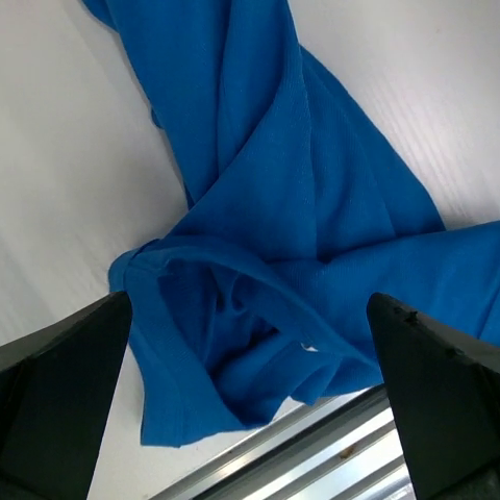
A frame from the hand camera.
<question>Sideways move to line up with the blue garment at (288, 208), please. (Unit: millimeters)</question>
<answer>Around 18 mm right.</answer>
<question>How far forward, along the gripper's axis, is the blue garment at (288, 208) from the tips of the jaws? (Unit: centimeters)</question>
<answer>Looks like 8.6 cm.</answer>
